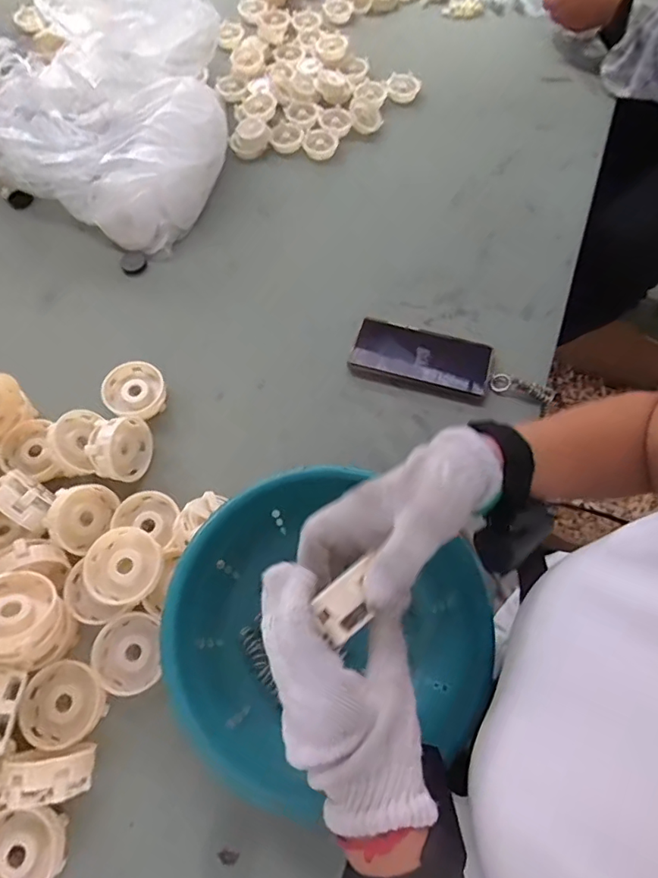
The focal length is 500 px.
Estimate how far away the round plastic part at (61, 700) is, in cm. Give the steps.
Edge pixels: (61, 660), (61, 751)
True size parallel to the image plane: about 8.0 cm
Size in pixels = 751 - 660 = 91 px
Distance from the camera = focal length * true size / size in pixels = 500 * 8.0 / 91 = 44.0 cm
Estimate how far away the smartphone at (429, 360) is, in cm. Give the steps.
Edge pixels: (354, 343), (489, 377)
True size parallel to the image plane: about 17.4 cm
Size in pixels = sqrt((489 - 354)^2 + (377 - 343)^2) = 139 px
Distance from the camera = focal length * true size / size in pixels = 500 * 17.4 / 139 = 62.6 cm
